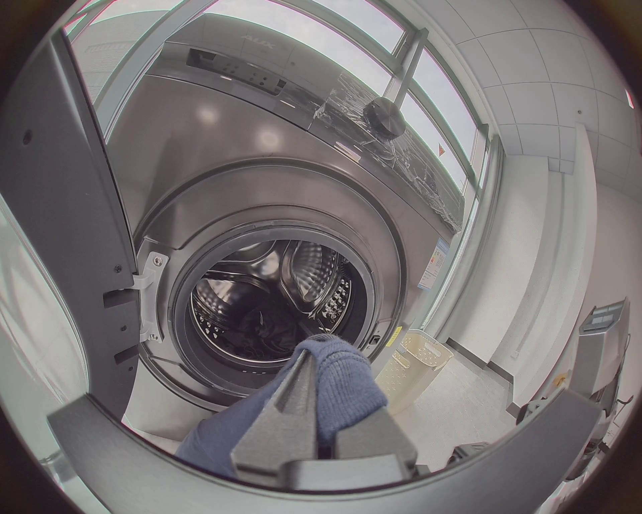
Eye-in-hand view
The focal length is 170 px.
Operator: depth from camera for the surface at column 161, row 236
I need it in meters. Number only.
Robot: 0.147
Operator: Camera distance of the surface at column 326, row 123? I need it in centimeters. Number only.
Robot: 16.6
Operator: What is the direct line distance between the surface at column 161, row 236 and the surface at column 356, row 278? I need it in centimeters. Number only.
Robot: 27.2
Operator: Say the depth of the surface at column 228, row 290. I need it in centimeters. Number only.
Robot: 47.1
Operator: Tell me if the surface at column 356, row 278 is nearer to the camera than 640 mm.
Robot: Yes.
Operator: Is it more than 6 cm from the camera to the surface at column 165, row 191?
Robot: Yes.
